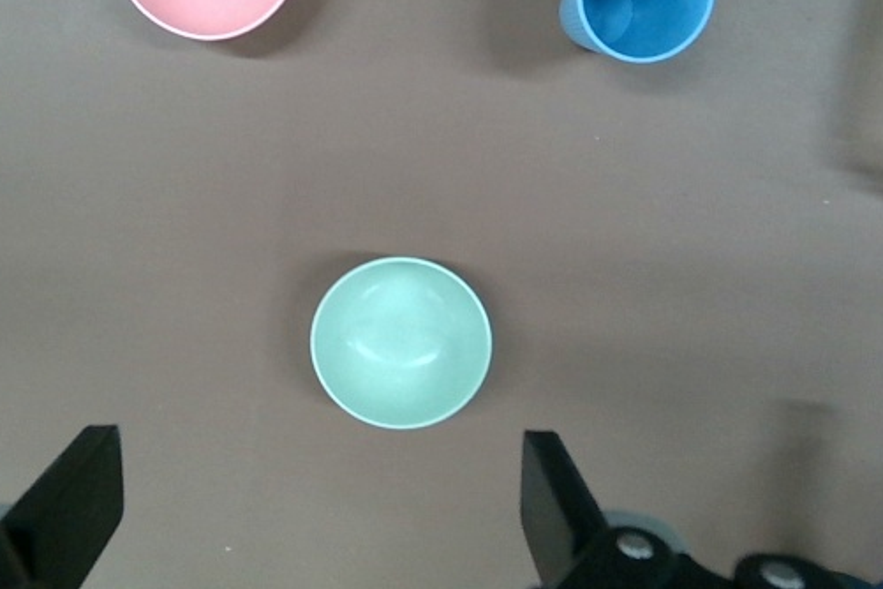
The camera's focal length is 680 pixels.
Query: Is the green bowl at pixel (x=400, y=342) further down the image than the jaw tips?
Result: No
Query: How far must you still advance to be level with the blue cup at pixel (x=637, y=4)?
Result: Approximately 359 millimetres
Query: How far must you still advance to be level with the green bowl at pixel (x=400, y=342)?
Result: Approximately 386 millimetres
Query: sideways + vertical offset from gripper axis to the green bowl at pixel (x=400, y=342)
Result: Right 38 millimetres, then down 105 millimetres
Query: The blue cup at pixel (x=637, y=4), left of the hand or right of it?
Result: Right
